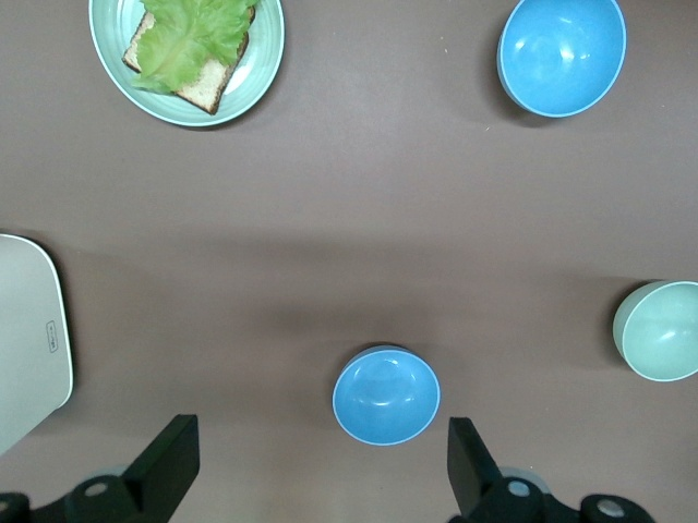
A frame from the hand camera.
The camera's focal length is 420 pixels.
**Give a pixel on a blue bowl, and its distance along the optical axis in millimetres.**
(386, 396), 566 mm

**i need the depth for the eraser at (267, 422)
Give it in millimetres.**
I don't see the eraser anywhere in the frame.

